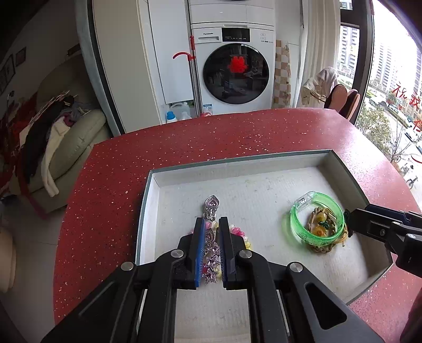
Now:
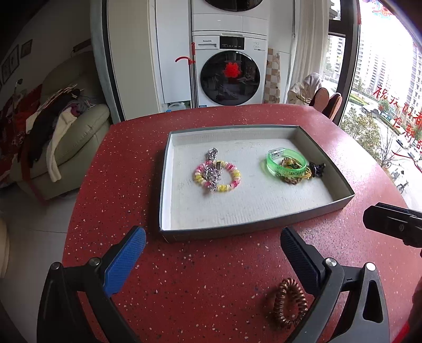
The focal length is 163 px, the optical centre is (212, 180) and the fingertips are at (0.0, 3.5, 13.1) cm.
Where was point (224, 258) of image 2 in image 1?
out of view
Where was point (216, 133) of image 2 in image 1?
[218, 168]
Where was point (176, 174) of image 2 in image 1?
[159, 242]
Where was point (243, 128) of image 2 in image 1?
[256, 160]
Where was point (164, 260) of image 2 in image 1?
out of view
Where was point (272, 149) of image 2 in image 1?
[298, 197]
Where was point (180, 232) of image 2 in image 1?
out of view
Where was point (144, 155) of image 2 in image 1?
[122, 199]
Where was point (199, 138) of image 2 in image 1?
[193, 176]
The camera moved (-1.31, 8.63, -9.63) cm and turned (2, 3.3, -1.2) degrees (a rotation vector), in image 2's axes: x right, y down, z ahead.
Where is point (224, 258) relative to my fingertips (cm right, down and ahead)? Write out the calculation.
In image 1: out of view, so can't triangulate
Depth by eye ≈ 17.4 cm
Right of the camera ≈ 1.4 cm
Down from the camera ≈ 9.0 cm
Offset = (right, down, depth) - fingertips = (1.4, 9.0, 17.4) - (0.0, 3.5, 13.1) = (1.4, 5.5, 4.3) cm
Would the fingertips close on that exact spot? no
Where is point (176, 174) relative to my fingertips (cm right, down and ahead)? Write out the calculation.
In image 1: (159, 242)
Lens distortion: small
With the camera's turn undone = (159, 242) rotated by (-2, -3.3, 1.2) degrees = (146, 249)
Parallax in y = 249 - 174 = 75 px
Pixels from centre = 249 - 180 = 69 px
Depth = (focal length * move down - pixels from centre * move ahead) / parallax = (163 * 8.63 - 69 * (-9.63)) / 75 = (1406.69 - (-664.47)) / 75 = 2071.16 / 75 = 27.6 cm
Right of the camera ≈ -6.3 cm
Down from the camera ≈ -1.0 cm
Offset = (right, down, depth) - fingertips = (-6.3, -1.0, 27.6) - (0.0, 3.5, 13.1) = (-6.3, -4.5, 14.5) cm
Would the fingertips close on that exact spot? no
